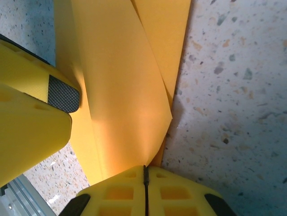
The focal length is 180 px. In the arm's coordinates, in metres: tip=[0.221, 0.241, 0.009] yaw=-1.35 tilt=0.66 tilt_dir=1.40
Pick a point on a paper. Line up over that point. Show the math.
Paper: pixel (121, 90)
Spot straight below the gripper: (150, 172)
Error right in the picture ≈ -0.012 m
Error up in the picture ≈ 0.045 m
Picture right, in the arm's axes = (cos(yaw), sin(yaw)) = (cos(-1.35), sin(-1.35)) = (0.219, -0.976)
Picture up, in the arm's axes = (-sin(yaw), cos(yaw)) = (0.976, 0.219)
Move = error right × picture right + error up × picture up = -0.012 × (0.219, -0.976) + 0.045 × (0.976, 0.219) = (0.041, 0.022) m
Goal = tip + move = (0.221, 0.241) + (0.041, 0.022) = (0.262, 0.263) m
Distance to move = √(0.041² + 0.022²) = 0.047 m
Lined up before moving (within 0.02 m)? 0.047 ≥ 0.02, so no
